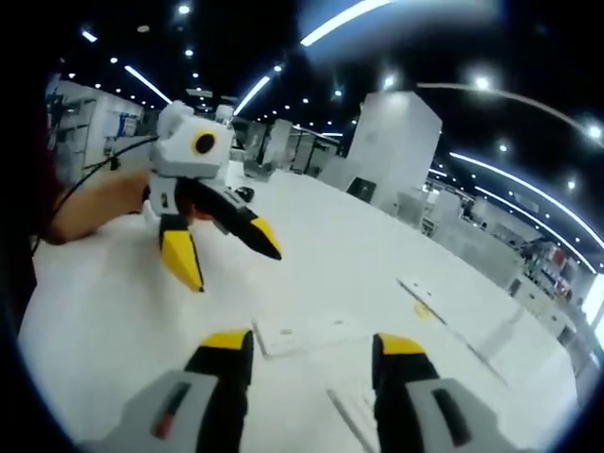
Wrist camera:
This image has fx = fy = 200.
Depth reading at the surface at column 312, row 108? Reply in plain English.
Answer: Relative to the camera, the surface at column 312, row 108 sits at a depth of 428 centimeters.
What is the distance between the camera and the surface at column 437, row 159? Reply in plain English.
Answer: In camera coordinates, the surface at column 437, row 159 has a depth of 422 centimeters.
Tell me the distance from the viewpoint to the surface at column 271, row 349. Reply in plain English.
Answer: Looking through the camera, the surface at column 271, row 349 is about 15 centimeters away.
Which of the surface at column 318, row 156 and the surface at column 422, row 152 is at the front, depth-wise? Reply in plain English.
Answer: Between the surface at column 318, row 156 and the surface at column 422, row 152, the one closer to the camera is the surface at column 422, row 152.
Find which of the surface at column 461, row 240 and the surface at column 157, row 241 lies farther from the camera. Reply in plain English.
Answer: Of the two, the surface at column 461, row 240 and the surface at column 157, row 241, the farther is the surface at column 461, row 240.
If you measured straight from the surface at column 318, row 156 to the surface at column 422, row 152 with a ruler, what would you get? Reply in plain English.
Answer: Taking depth into account, the surface at column 318, row 156 and the surface at column 422, row 152 are 308 centimeters apart.
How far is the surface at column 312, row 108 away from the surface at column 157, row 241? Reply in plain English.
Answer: The segment joining the surface at column 312, row 108 and the surface at column 157, row 241 has a length of 528 centimeters.
